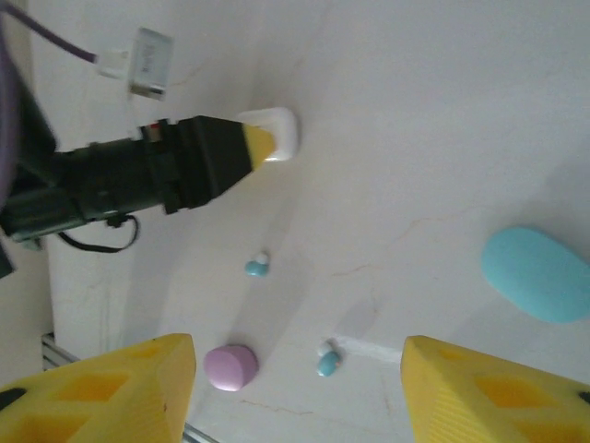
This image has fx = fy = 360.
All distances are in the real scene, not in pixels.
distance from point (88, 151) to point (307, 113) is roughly 17.0 centimetres
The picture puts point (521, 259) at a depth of 20.5 centimetres.
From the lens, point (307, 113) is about 30.6 centimetres away.
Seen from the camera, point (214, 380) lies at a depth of 37.0 centimetres.
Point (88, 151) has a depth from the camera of 25.0 centimetres.
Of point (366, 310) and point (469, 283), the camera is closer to point (469, 283).
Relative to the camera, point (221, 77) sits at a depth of 36.4 centimetres.
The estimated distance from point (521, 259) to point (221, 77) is 30.7 centimetres.
